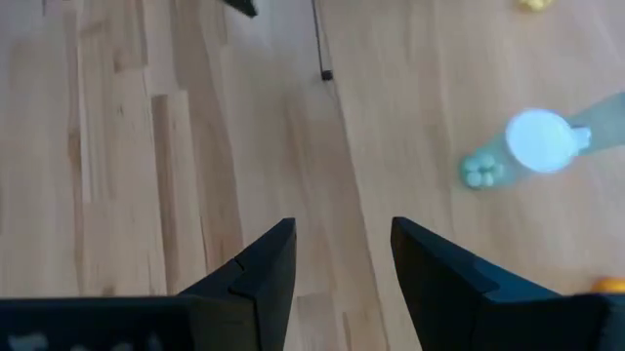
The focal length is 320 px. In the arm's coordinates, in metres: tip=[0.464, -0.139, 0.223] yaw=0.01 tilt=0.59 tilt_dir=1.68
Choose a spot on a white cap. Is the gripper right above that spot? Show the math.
White cap: at (541, 137)
Going straight down, the gripper lands at: (344, 243)
Error right in the picture ≈ 0.081 m
Error up in the picture ≈ 0.038 m
Picture right, in the arm's axes = (cos(yaw), sin(yaw)) = (cos(0.01), sin(0.01)) = (1.000, 0.010)
Picture up, in the arm's axes = (-sin(yaw), cos(yaw)) = (-0.010, 1.000)
Move = error right × picture right + error up × picture up = 0.081 × (1.000, 0.010) + 0.038 × (-0.010, 1.000) = (0.081, 0.039) m
Goal = tip + move = (0.464, -0.139) + (0.081, 0.039) = (0.545, -0.100) m
Distance to move = √(0.081² + 0.039²) = 0.090 m
Lined up (within 0.02 m)? 0.090 ≥ 0.02, so no
